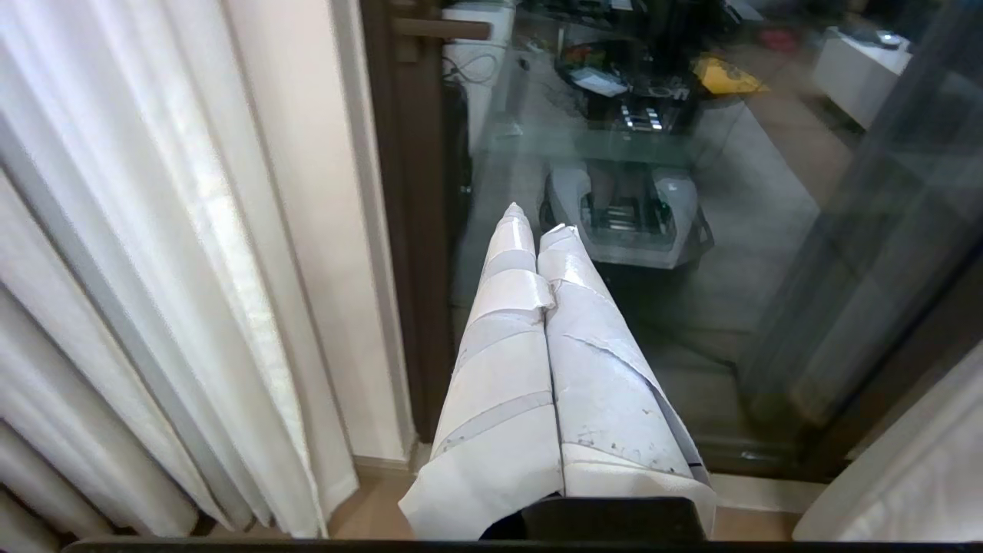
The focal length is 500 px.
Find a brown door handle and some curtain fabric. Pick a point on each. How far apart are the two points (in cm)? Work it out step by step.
Brown door handle: at (448, 29), depth ≈ 56.5 cm
Curtain fabric: at (155, 316), depth ≈ 62.1 cm
Offset across the image ≈ 50.1 cm
Depth offset = 62.1 − 56.5 = 5.6 cm
Distance = √(offset across the image² + depth offset²) = √(50.1² + 5.6²) = 50.4 cm
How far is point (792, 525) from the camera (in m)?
1.146
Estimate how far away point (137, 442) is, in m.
0.809
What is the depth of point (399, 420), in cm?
105.7
